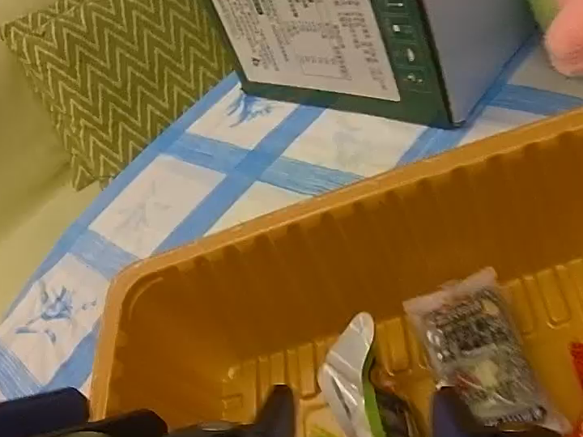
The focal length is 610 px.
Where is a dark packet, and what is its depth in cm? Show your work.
Position in the image: (470, 336)
Endpoints: (436, 385), (521, 345)
Size in pixels = sqrt((521 - 436)**2 + (385 - 345)**2) = 94 px
Actual size ~ 3.7 cm
Distance = focal length * actual size / size in pixels = 610 * 3.7 / 94 = 24.0 cm
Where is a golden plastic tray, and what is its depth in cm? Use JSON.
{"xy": [527, 133], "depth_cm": 24.2}
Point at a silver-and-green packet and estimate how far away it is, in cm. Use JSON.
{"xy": [365, 384], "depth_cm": 23.8}
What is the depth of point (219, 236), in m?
0.269
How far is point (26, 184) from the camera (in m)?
1.139
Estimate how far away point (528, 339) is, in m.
0.257
